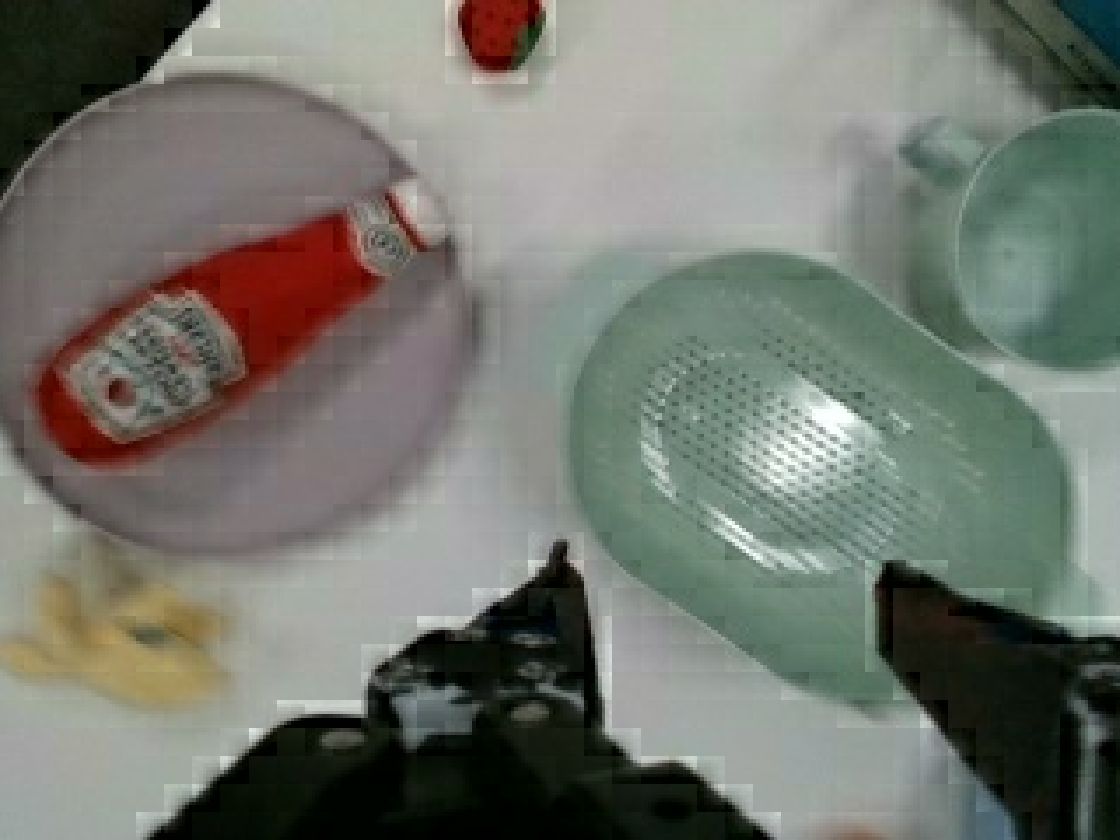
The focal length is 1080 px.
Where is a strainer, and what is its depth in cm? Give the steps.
Location: (799, 446)
Edge pixels: (713, 625), (919, 329)
Span in the image = √((919 - 713)² + (625 - 329)²) = 361 px
Real span ≈ 17.7 cm
Depth = focal length · real span / span in the image = 1080 · 17.7 / 361 = 53.0 cm
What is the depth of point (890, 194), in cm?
59.1
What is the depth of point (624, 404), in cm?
54.7
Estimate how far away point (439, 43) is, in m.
0.586
